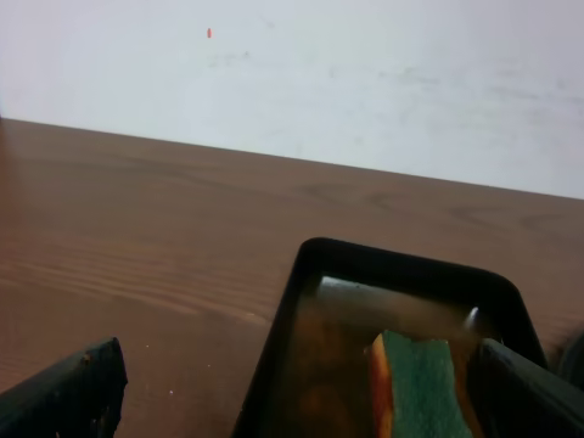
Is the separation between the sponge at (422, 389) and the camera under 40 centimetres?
yes

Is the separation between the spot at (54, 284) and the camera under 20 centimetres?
no

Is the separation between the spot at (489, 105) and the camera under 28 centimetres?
no

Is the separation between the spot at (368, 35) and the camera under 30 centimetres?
no

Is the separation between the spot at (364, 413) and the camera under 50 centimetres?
yes

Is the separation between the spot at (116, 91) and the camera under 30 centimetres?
no

